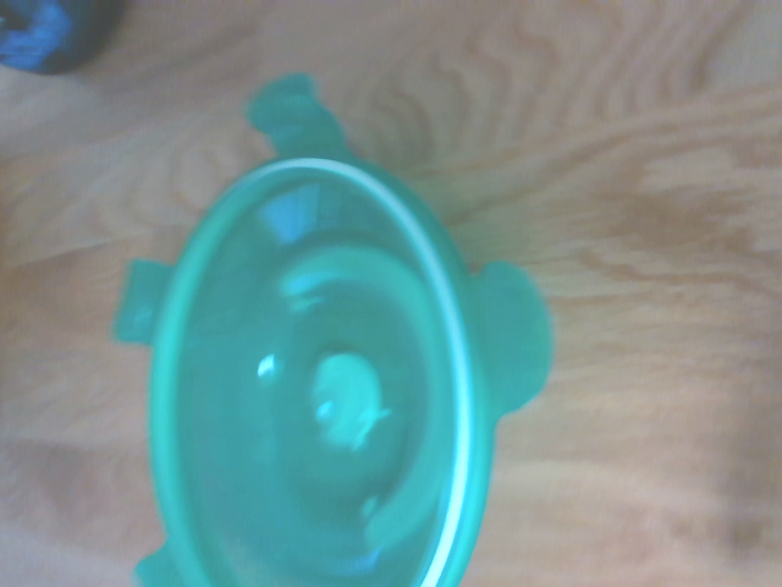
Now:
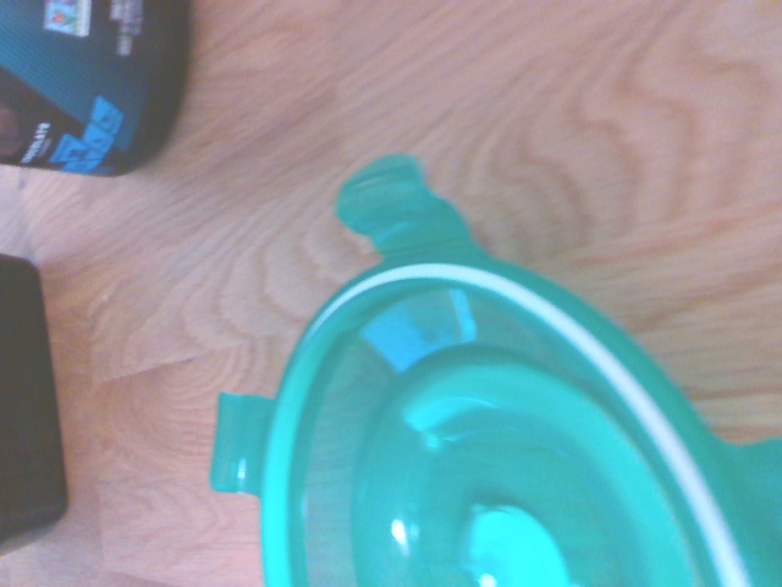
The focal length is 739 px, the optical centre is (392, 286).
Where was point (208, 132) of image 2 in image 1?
[142, 46]
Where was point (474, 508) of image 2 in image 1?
[324, 355]
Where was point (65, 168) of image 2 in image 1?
[6, 59]
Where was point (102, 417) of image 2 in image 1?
[8, 297]
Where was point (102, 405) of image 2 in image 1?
[10, 286]
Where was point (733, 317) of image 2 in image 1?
[513, 216]
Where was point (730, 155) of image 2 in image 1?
[525, 104]
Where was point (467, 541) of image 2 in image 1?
[316, 381]
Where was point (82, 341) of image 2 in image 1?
out of view
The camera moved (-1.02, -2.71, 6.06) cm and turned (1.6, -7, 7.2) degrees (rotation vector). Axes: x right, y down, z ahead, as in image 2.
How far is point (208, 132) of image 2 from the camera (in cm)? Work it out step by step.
Match in image 1: (142, 46)
Lens distortion: small
Without the rotation = (142, 46) rotated by (-1.6, 7, -7.2) degrees = (215, 103)
Shift in y = 103 - 132 = -29 px
Pixels from centre = 103 - 286 = -183 px
Depth = (focal length × move down - pixels from centre × move ahead) / shift = (739 × (-2.71) - (-183) × 6.06) / (-29) = (-2002.69 - (-1108.98)) / (-29) = -893.71 / (-29) = 30.8 cm
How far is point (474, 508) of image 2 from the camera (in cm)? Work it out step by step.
Match in image 1: (324, 355)
Lens distortion: small
Without the rotation = (324, 355) rotated by (-1.6, 7, -7.2) degrees = (425, 378)
Shift in y = 378 - 508 = -130 px
Pixels from centre = 378 - 286 = 92 px
Depth = (focal length × move down - pixels from centre × move ahead) / shift = (739 × (-2.71) - 92 × 6.06) / (-130) = (-2002.69 - 557.52) / (-130) = -2560.21 / (-130) = 19.7 cm
